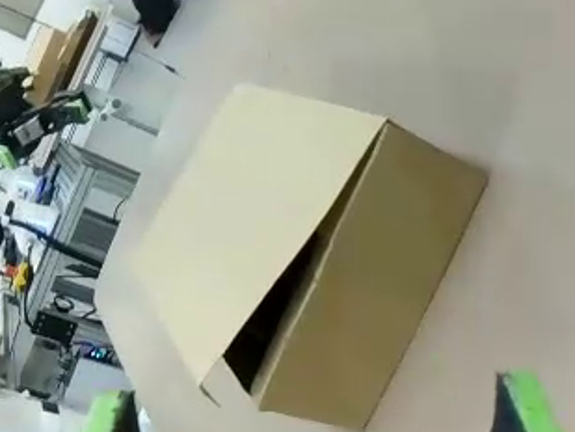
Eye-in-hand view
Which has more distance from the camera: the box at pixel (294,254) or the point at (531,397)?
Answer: the box at pixel (294,254)
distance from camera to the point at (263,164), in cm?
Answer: 47.0cm
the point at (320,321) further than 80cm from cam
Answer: no
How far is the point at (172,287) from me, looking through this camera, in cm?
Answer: 50.8cm
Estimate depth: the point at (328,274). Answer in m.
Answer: 0.375m
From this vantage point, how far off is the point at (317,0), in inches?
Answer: 28.0in
